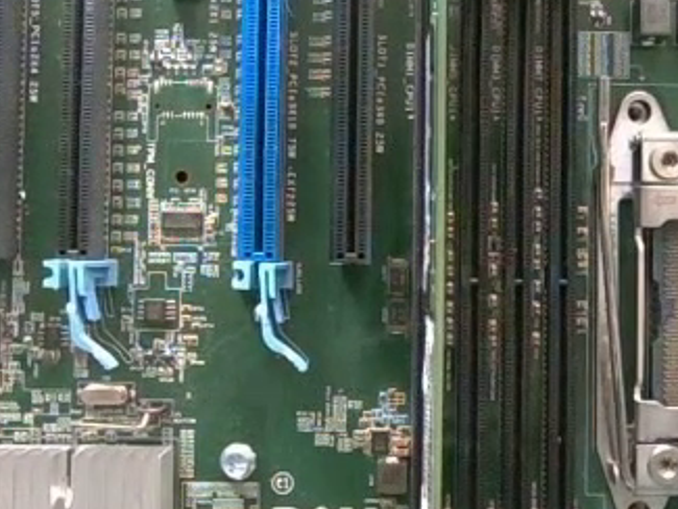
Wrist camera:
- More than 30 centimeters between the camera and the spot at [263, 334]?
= no
